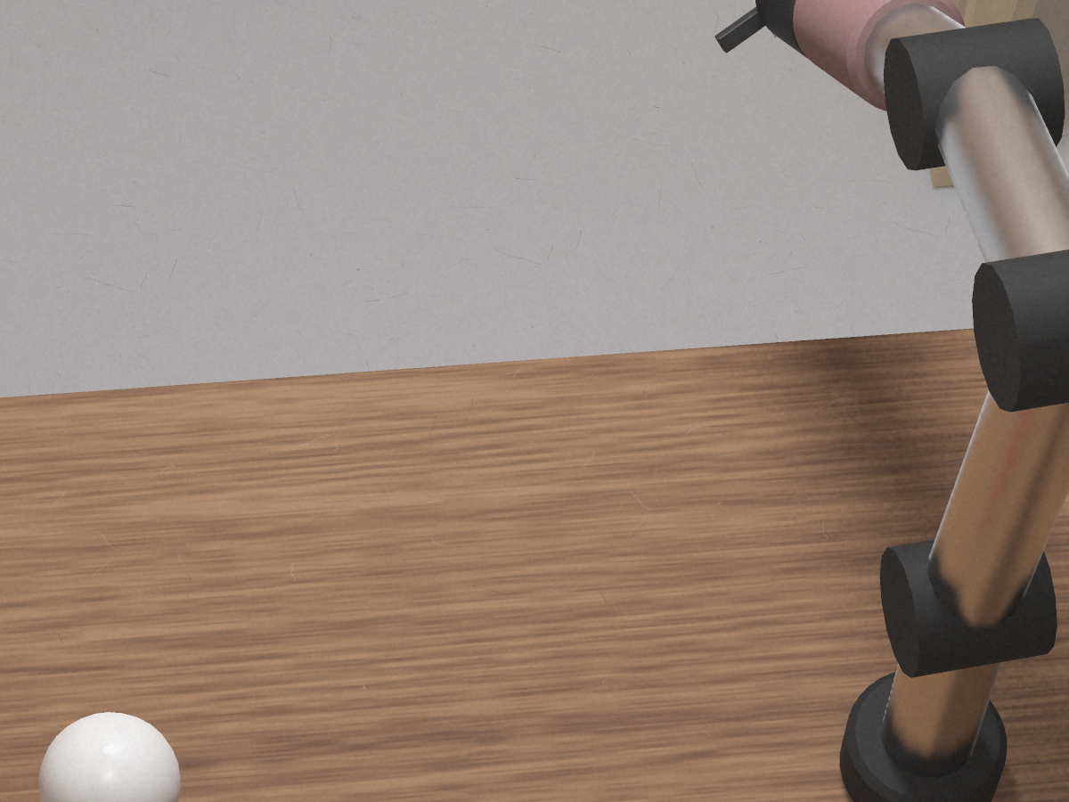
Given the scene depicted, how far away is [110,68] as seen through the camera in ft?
10.376

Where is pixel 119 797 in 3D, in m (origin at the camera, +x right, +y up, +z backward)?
(-0.192, -0.184, -1.745)

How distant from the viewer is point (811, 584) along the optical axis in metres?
1.895

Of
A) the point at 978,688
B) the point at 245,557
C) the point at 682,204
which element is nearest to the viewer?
the point at 978,688

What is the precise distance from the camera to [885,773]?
1.799 meters

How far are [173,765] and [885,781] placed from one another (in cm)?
33.9

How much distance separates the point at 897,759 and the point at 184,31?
1.545 m

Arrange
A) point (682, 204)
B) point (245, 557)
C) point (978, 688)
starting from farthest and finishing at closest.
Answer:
1. point (682, 204)
2. point (245, 557)
3. point (978, 688)

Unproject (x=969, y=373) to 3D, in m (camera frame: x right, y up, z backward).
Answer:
(0.228, 0.014, -1.969)

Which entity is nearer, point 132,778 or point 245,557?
point 132,778

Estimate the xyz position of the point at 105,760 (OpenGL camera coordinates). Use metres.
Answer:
(-0.199, -0.167, -1.747)

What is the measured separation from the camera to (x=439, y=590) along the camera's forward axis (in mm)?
1882

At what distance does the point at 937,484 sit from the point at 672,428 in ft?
0.457

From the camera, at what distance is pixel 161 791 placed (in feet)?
5.766

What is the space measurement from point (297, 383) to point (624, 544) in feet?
0.628

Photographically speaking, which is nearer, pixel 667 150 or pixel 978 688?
pixel 978 688

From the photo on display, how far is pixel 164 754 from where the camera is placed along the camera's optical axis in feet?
5.790

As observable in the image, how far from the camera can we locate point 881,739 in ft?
5.935

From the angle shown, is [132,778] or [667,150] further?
[667,150]

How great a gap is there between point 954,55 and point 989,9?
1.320m

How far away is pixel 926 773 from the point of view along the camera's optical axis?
1.795 metres

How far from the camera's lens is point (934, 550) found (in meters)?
1.658

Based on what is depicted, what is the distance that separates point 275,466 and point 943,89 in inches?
17.82
